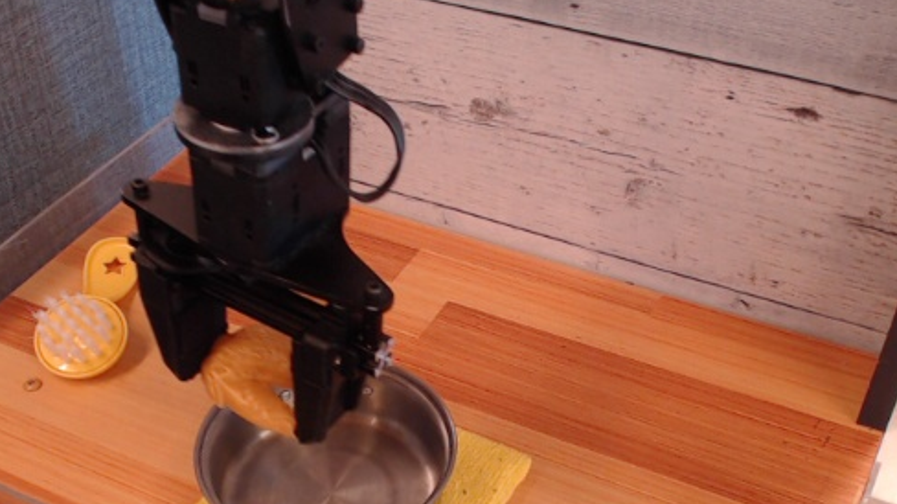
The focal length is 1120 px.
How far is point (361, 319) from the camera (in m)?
0.342
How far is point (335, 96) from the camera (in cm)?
33.2
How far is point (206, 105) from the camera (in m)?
0.310
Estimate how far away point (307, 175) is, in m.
0.337
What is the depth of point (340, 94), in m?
0.334
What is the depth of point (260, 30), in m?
0.288
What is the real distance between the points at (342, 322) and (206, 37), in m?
0.091
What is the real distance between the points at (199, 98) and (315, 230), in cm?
6.1
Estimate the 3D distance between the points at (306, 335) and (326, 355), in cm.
0.9
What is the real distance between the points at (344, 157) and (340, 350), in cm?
6.1
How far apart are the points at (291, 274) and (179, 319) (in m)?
0.063
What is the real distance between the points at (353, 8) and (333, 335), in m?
0.095
